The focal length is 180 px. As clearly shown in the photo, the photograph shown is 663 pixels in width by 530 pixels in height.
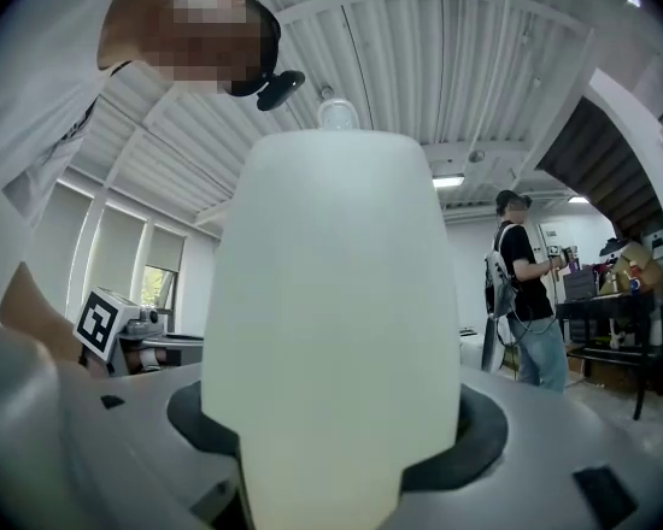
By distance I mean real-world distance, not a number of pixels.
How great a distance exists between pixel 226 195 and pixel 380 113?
2420mm

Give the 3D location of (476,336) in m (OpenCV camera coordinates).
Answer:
(2.177, 1.079, 2.190)

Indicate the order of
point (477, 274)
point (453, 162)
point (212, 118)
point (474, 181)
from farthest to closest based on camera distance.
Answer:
point (477, 274)
point (474, 181)
point (453, 162)
point (212, 118)

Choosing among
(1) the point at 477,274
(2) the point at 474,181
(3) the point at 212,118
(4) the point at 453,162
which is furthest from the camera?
(1) the point at 477,274

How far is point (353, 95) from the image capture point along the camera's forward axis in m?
1.28

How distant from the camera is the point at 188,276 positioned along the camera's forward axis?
300.7 centimetres

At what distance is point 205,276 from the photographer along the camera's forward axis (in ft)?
10.95

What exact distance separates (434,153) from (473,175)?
39.72 inches

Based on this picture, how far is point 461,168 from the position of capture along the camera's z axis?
80.35 inches

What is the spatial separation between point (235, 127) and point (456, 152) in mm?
2453

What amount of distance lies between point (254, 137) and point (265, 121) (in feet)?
0.83

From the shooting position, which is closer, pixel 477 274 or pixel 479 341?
pixel 479 341

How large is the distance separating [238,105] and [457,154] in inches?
93.56

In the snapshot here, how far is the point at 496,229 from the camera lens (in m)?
2.69

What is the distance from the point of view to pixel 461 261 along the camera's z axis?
2.83m

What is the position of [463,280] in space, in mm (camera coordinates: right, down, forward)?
(2298, 264, 2752)

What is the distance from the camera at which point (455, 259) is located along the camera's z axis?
113.01 inches

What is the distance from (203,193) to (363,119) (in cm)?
248.7

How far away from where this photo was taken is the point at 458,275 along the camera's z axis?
279.5 centimetres

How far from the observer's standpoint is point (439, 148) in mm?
1732

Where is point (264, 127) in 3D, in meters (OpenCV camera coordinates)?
(-0.687, -1.414, 1.538)

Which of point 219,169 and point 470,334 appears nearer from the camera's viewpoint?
point 219,169

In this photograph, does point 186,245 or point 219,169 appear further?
point 186,245
